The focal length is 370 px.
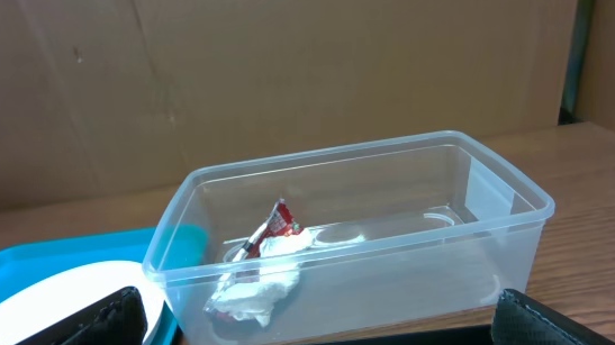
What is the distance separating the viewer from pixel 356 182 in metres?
0.434

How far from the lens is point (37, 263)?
46.4 centimetres

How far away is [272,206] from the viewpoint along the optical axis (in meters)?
0.436

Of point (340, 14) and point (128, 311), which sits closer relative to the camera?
point (128, 311)

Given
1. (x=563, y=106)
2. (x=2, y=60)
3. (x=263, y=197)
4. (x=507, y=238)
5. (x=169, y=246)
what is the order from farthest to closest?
(x=563, y=106), (x=2, y=60), (x=263, y=197), (x=169, y=246), (x=507, y=238)

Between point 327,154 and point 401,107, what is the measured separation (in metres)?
0.246

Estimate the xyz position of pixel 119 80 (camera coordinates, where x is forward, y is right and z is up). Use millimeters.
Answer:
(552, -281, 138)

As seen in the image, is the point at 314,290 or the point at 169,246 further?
the point at 169,246

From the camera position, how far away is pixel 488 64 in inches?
22.98

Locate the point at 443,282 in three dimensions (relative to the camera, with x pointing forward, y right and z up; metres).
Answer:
(0.284, 0.108, -0.087)

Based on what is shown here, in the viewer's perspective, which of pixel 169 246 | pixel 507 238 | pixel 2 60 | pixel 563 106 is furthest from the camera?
pixel 563 106

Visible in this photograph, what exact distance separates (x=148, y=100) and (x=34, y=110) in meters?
0.173

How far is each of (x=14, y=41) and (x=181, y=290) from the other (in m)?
0.490

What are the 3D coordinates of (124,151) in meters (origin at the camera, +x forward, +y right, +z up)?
(0.602, -0.299, 0.035)

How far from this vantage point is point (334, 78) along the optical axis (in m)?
0.575

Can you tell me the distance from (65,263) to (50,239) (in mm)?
96

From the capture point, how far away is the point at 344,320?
298 millimetres

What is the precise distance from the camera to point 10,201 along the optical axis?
62.6cm

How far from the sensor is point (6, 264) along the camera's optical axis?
1.533ft

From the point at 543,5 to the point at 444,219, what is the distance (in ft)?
1.298

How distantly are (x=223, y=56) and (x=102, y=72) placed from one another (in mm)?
179

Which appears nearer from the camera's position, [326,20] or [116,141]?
[326,20]

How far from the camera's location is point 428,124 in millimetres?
619
